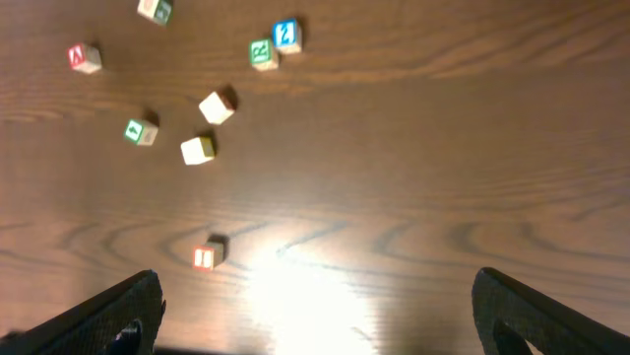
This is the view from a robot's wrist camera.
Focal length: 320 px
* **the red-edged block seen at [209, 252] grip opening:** 4.0 cm
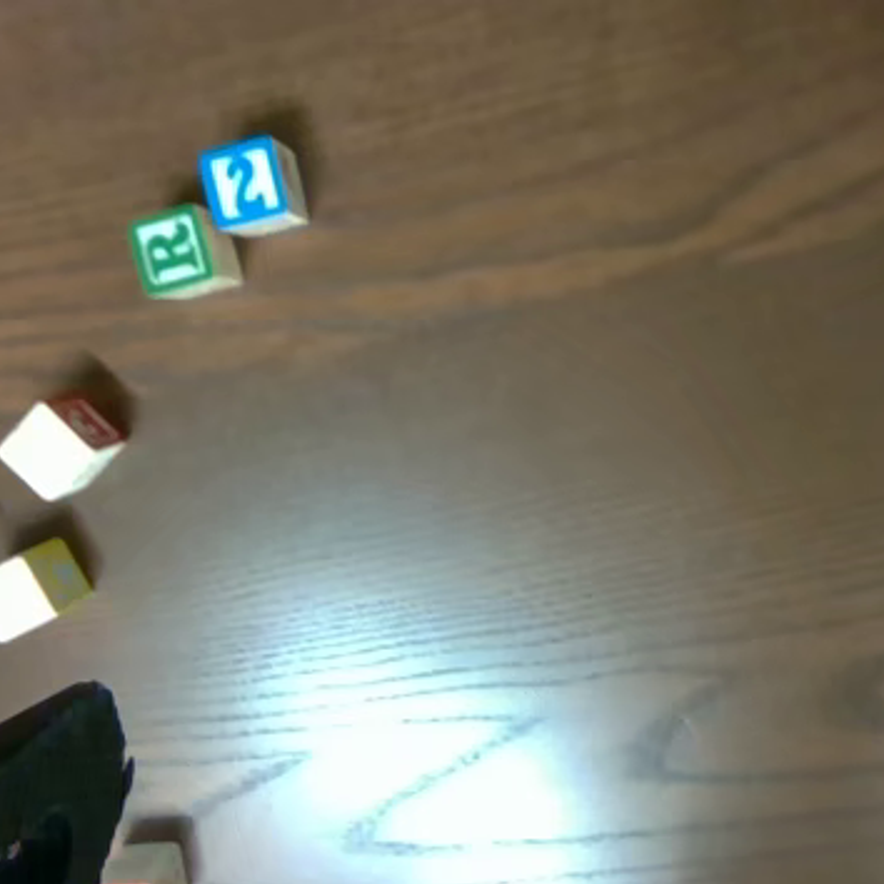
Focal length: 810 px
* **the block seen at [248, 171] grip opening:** 3.5 cm
